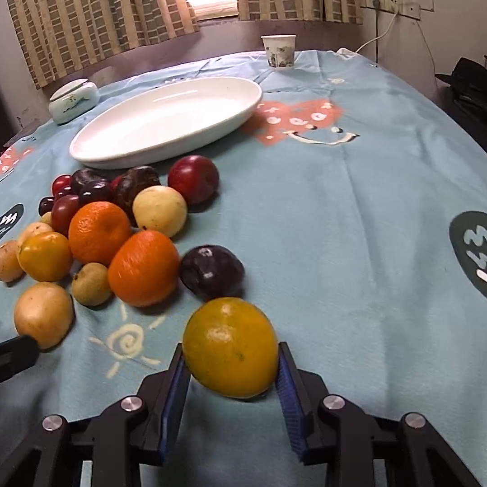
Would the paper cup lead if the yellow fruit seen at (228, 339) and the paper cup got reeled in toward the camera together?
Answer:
No.
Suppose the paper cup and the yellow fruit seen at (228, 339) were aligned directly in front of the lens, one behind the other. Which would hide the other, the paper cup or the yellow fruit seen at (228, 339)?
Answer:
The yellow fruit.
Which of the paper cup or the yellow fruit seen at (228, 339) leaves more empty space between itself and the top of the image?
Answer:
The yellow fruit.
